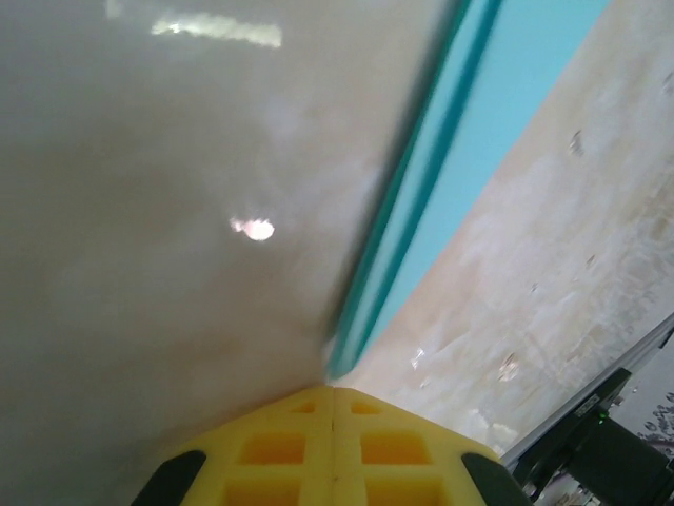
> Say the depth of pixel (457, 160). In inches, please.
The depth is 3.3 inches.
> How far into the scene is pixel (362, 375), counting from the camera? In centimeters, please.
Maybe 10.4 centimeters.
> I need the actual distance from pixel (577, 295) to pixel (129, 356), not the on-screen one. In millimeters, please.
It comes to 192 millimeters.
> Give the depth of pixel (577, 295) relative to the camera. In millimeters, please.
188 millimeters, roughly.
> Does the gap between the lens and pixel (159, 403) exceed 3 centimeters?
yes
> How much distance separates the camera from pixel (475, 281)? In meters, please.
Roughly 0.118 meters.
